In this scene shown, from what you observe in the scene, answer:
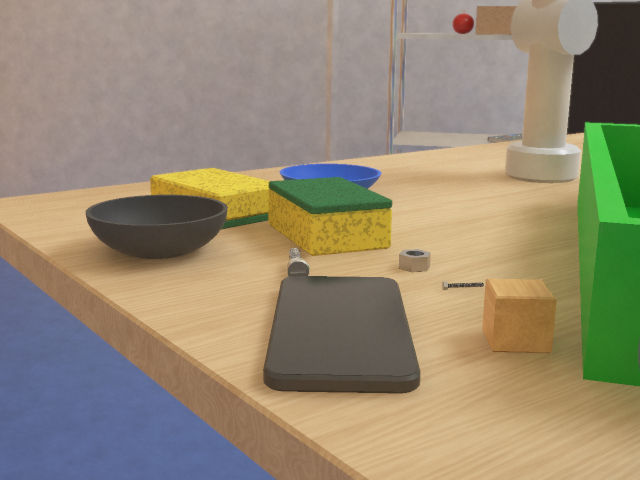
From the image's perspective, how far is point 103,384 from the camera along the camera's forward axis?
7.142 feet

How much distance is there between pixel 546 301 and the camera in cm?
38.9

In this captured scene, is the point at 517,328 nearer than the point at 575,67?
Yes

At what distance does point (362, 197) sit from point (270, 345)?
8.64 inches

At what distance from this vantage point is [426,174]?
876 millimetres

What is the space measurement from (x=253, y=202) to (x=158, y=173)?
322.4 cm

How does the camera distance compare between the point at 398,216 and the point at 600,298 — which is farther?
the point at 398,216

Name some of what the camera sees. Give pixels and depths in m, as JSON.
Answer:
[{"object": "bolt", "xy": [297, 264], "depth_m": 0.497}, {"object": "cube", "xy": [519, 315], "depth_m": 0.391}]

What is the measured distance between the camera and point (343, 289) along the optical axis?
0.464m

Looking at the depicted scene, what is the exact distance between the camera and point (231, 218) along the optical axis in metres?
0.634

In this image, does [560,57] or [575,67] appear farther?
[575,67]

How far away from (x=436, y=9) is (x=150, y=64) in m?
1.314

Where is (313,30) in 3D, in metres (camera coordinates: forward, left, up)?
(3.467, 0.028, 0.913)

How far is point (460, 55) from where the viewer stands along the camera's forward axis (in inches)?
132.85

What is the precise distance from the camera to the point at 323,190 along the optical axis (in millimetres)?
601

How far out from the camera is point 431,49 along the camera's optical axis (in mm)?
3391

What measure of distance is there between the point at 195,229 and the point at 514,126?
3.057 meters

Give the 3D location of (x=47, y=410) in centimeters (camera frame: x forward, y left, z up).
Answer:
(202.7, 69.5, -43.5)
